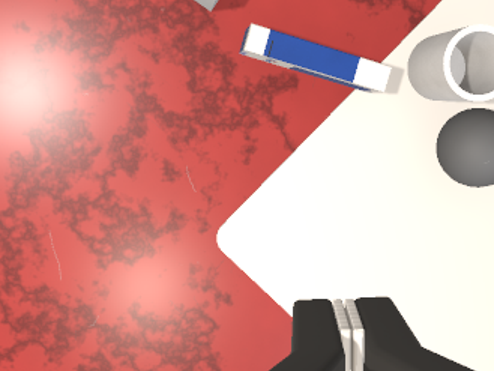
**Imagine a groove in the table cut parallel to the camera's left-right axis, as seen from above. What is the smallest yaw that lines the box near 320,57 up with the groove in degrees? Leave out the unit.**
16

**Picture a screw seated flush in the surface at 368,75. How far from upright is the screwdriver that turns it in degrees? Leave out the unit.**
0

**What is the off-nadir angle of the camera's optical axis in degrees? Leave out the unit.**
10

